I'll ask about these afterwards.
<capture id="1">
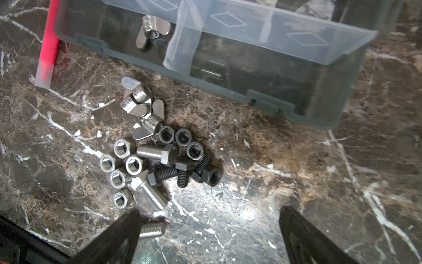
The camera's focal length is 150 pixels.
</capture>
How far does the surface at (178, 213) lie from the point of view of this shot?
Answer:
7.7 inches
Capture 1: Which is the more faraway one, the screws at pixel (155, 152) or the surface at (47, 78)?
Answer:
The surface at (47, 78)
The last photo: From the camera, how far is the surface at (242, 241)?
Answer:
7.1 inches
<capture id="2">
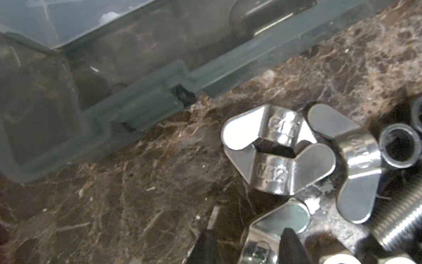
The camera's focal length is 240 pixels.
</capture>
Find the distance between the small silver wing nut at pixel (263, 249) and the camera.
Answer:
4.7 inches
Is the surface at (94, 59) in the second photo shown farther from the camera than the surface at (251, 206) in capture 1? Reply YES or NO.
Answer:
NO
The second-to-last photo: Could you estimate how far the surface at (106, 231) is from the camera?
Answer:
2.8 inches
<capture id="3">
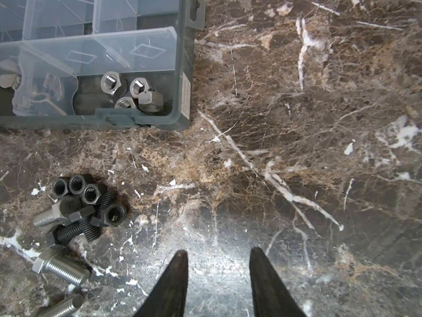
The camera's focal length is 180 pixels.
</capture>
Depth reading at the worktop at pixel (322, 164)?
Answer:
6.4 inches
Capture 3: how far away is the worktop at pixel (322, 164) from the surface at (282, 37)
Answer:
5.0 inches
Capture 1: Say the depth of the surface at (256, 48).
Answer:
6.7 inches
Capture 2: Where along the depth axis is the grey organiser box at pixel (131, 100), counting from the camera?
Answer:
3.5 inches
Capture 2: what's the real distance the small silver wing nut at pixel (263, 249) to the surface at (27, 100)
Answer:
4.8 inches
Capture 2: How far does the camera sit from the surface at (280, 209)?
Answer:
4.6 inches
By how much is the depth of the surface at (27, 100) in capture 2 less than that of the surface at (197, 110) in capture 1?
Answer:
2.8 inches
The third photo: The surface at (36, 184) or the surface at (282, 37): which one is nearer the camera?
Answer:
The surface at (282, 37)
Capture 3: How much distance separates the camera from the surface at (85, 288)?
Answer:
8.1 inches
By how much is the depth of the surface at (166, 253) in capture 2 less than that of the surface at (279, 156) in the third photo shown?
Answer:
1.4 inches
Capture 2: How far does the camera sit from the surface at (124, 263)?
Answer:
5.5 inches
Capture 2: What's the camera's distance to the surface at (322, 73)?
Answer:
4.9 inches
